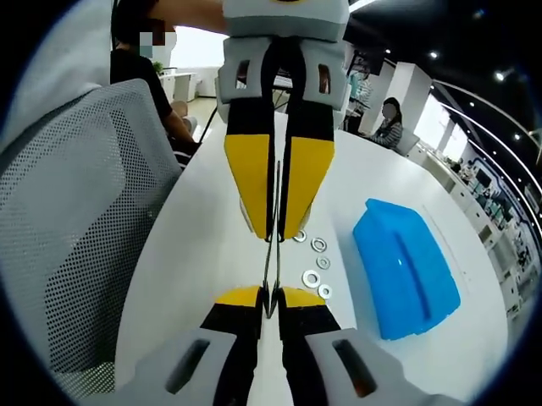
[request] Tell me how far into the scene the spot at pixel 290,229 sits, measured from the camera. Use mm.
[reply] From the lens, the spot at pixel 290,229 is about 78 millimeters away.
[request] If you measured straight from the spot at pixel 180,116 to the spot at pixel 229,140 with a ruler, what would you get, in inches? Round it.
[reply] The actual distance between the spot at pixel 180,116 and the spot at pixel 229,140 is close to 38 inches.
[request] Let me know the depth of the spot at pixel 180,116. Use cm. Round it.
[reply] The distance between the lens and the spot at pixel 180,116 is 78 centimeters.
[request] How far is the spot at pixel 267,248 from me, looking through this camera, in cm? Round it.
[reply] Relative to the camera, the spot at pixel 267,248 sits at a depth of 18 centimeters.
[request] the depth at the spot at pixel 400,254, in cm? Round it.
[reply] The distance between the lens and the spot at pixel 400,254 is 21 centimeters.
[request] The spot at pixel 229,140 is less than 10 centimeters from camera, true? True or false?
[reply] True.
